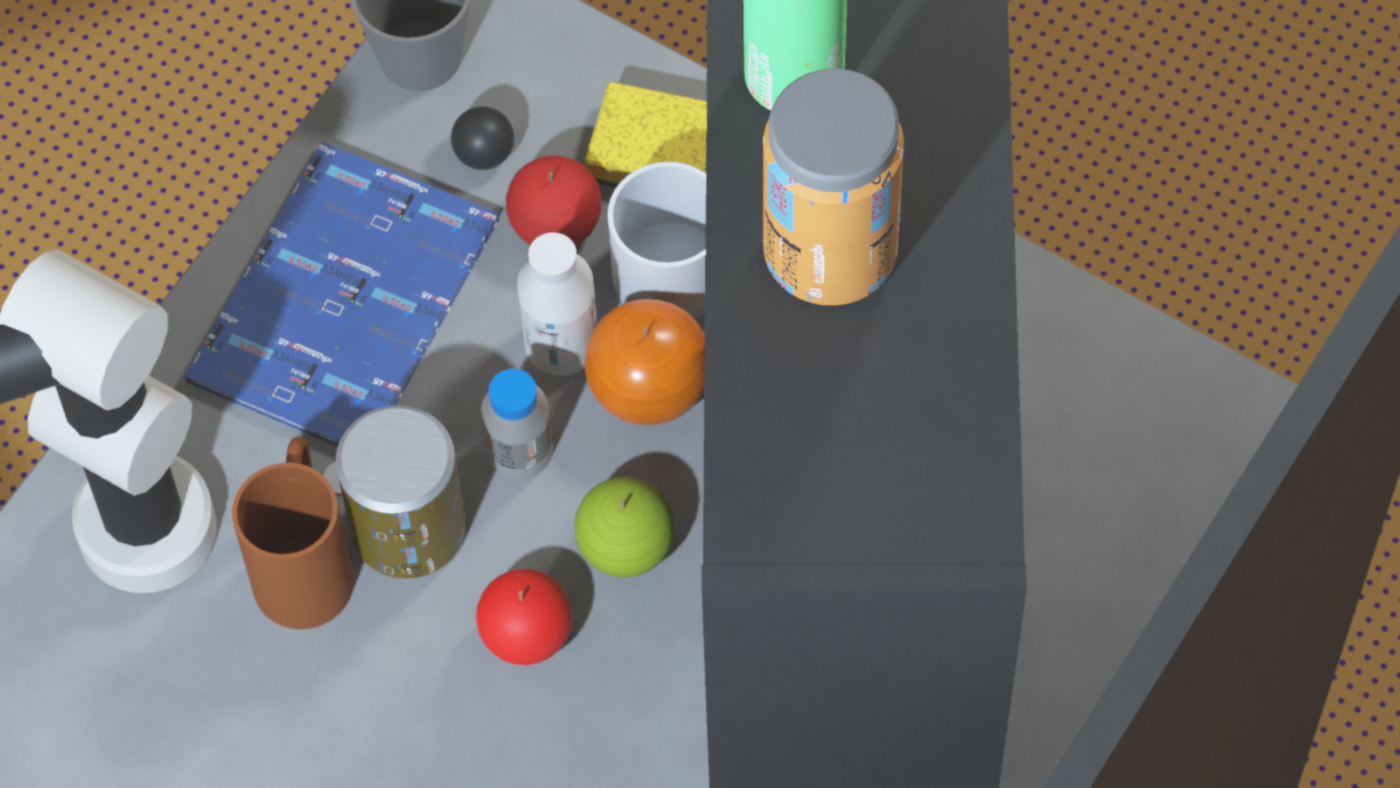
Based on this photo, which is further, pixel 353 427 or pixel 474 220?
pixel 474 220

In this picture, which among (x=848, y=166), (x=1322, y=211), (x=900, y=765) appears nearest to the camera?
(x=848, y=166)

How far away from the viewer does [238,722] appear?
2.565 metres

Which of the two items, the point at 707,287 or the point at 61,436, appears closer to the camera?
the point at 707,287

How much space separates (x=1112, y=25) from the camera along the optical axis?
12.276 feet

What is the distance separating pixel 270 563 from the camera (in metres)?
2.503

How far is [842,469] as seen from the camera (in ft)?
6.777

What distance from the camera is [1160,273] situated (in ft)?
11.898

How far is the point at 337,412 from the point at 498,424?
5.09 inches

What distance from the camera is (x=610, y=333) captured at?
8.547 ft

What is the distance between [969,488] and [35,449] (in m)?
1.670

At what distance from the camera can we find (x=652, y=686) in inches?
101.25

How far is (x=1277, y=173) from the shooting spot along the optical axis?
144.48 inches

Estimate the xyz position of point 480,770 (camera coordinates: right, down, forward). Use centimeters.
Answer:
(-13.8, 23.6, 254.9)

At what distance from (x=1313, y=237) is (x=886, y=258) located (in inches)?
63.85

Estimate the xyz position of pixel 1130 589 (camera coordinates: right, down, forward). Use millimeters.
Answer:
(275, 125, 2596)

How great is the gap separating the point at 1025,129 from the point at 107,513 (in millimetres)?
1365

